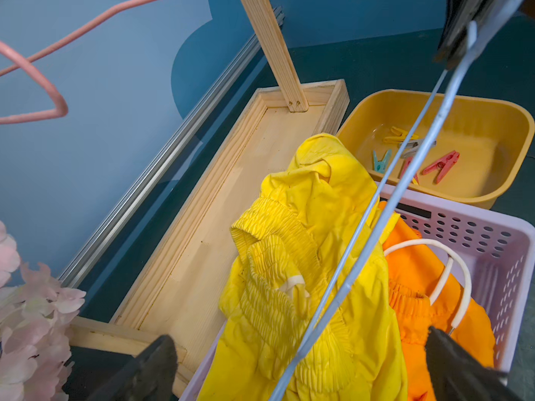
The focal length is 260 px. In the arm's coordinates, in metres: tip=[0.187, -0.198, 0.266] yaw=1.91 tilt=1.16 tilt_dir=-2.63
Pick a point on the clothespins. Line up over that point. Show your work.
Clothespins: pixel (442, 166)
Going straight down, the gripper lands at: (366, 372)
Offset right in the picture ~ 0.140 m
Offset up in the picture ~ 0.251 m
Picture right, in the arm's axes = (cos(yaw), sin(yaw)) = (cos(1.91), sin(1.91)) = (-0.333, 0.943)
Picture up, in the arm's axes = (-sin(yaw), cos(yaw)) = (-0.943, -0.333)
Move = offset right * picture right + offset up * picture up = 0.140 * (-0.333, 0.943) + 0.251 * (-0.943, -0.333) = (-0.283, 0.048) m
Goal = tip + move = (0.187, -0.198) + (-0.283, 0.048) = (-0.096, -0.150) m
Length of the move = sqrt((-0.283)**2 + 0.048**2) = 0.287 m
Lined up before moving (within 0.02 m)? 0.287 >= 0.02, so no
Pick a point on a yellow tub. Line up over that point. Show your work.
Yellow tub: pixel (492, 109)
Going straight down, the gripper lands at: (366, 372)
Offset right in the picture ~ 0.212 m
Offset up in the picture ~ 0.283 m
Picture right, in the arm's axes = (cos(yaw), sin(yaw)) = (cos(1.91), sin(1.91)) = (-0.333, 0.943)
Picture up, in the arm's axes = (-sin(yaw), cos(yaw)) = (-0.943, -0.333)
Move = offset right * picture right + offset up * picture up = 0.212 * (-0.333, 0.943) + 0.283 * (-0.943, -0.333) = (-0.337, 0.106) m
Goal = tip + move = (0.187, -0.198) + (-0.337, 0.106) = (-0.150, -0.092) m
Length of the move = sqrt((-0.337)**2 + 0.106**2) = 0.353 m
Lined up before moving (within 0.02 m)? 0.353 >= 0.02, so no
